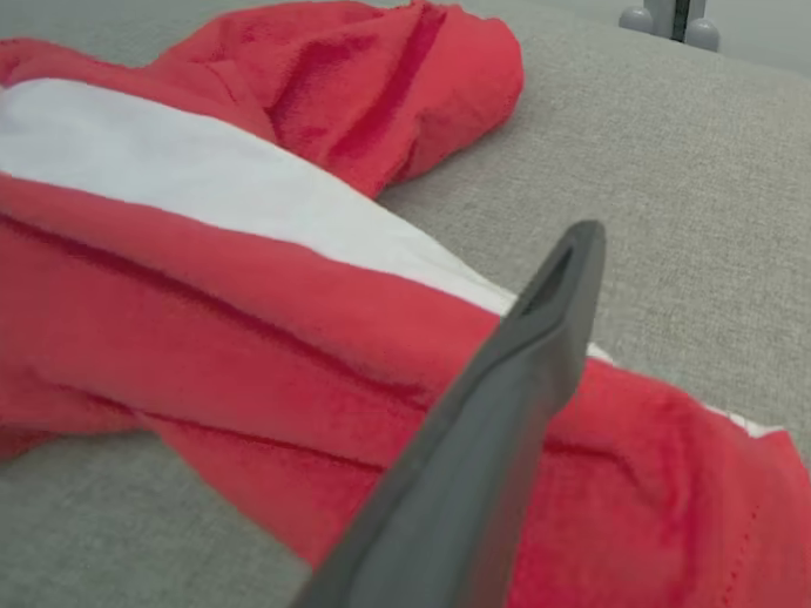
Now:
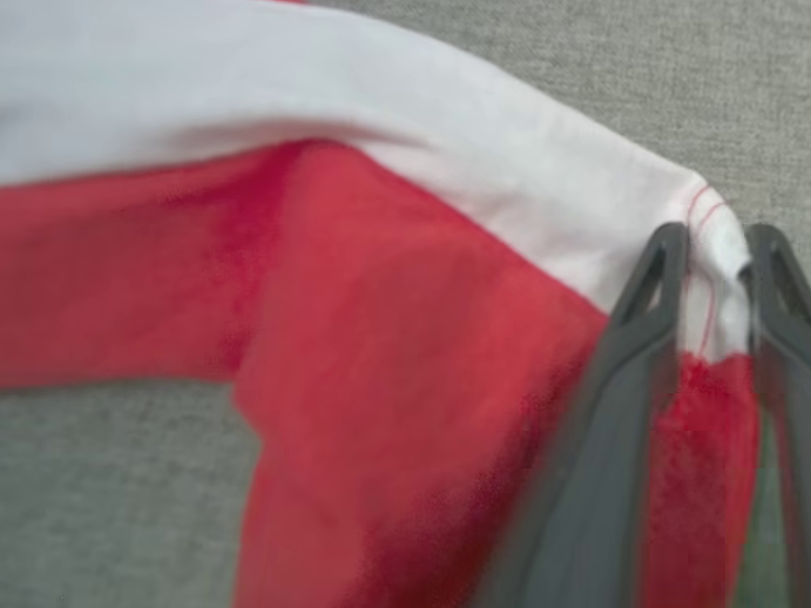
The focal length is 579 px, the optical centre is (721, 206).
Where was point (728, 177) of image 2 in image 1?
[745, 401]
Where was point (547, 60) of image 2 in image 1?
[644, 309]
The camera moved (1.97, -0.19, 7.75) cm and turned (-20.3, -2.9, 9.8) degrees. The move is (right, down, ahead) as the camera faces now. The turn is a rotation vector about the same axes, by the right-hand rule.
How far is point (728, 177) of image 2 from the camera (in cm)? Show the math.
Same point in image 1: (745, 401)
Lens distortion: small
Without the rotation = (745, 401) rotated by (20.3, 2.9, -9.8) degrees = (787, 181)
Parallax in x = 787 − 728 = 59 px
Pixels from centre = 787 − 721 = 66 px
Depth = (focal length × move right − pixels from centre × move ahead) / parallax = (579 × 1.97 − 66 × 7.75) / 59 = (1140.63 − 511.5) / 59 = 629.13 / 59 = 10.7 cm
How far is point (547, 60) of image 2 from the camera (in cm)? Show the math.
Same point in image 1: (644, 309)
Lens distortion: small
Without the rotation = (644, 309) rotated by (20.3, 2.9, -9.8) degrees = (675, 112)
Parallax in x = 675 − 547 = 128 px
Pixels from centre = 675 − 721 = -46 px
Depth = (focal length × move right − pixels from centre × move ahead) / parallax = (579 × 1.97 − (-46) × 7.75) / 128 = (1140.63 − (-356.5)) / 128 = 1497.13 / 128 = 11.7 cm
